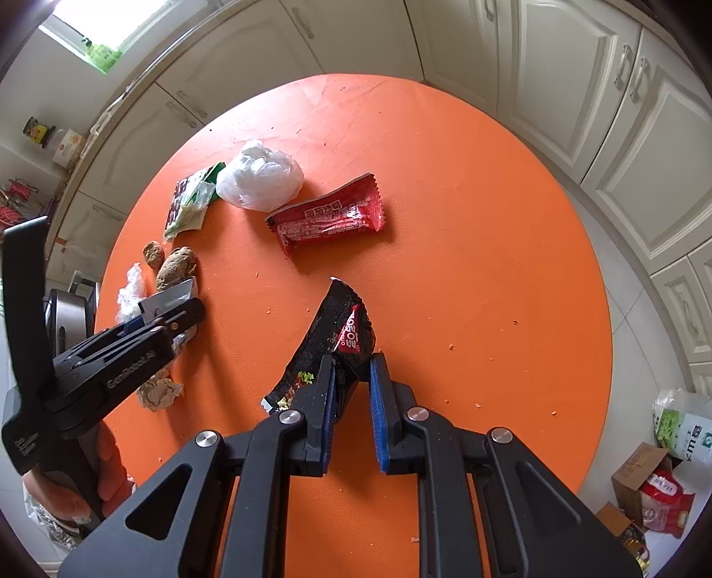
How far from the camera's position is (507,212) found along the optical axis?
12.9cm

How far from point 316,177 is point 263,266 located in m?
0.07

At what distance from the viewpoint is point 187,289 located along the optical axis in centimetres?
17.9

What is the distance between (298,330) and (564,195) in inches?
7.00

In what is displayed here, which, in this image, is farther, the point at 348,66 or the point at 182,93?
the point at 348,66

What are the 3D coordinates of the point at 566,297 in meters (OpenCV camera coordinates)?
(0.109, 0.002, 0.108)

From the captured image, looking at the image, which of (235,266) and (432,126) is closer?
(432,126)

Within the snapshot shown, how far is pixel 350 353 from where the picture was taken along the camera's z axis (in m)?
0.11

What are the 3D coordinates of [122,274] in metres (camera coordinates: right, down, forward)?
(-0.298, -0.024, 0.268)

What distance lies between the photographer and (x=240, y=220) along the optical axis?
195 millimetres

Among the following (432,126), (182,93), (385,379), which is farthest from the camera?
(182,93)

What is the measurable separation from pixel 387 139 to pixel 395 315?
119 millimetres

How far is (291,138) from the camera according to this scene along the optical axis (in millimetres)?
199

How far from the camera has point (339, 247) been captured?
159 mm

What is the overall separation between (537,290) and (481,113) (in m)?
0.13

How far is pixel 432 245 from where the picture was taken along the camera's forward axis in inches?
5.50

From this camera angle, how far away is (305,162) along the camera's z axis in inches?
7.33

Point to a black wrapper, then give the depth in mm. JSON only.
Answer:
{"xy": [338, 331], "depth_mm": 118}
